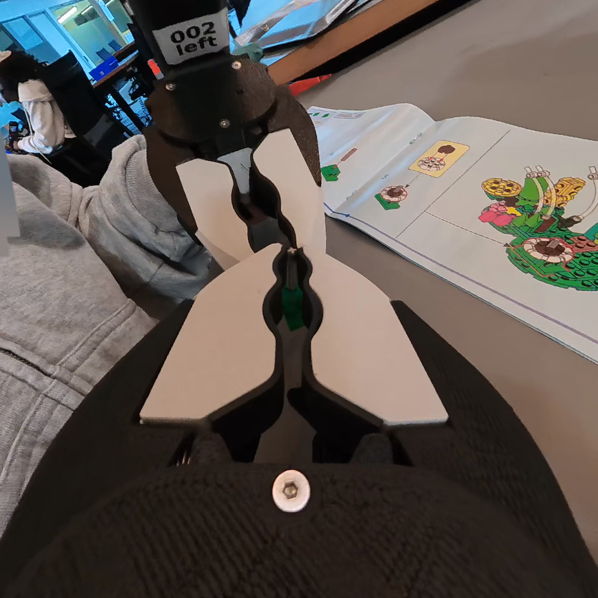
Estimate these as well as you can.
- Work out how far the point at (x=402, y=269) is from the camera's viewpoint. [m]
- 0.194 meters, roughly.
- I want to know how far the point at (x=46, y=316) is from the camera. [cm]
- Maybe 17.9 centimeters.
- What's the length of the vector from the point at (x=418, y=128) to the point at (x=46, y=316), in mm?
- Straight line: 301 millimeters.
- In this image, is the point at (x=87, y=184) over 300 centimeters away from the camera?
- nope
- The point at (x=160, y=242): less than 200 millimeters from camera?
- nope
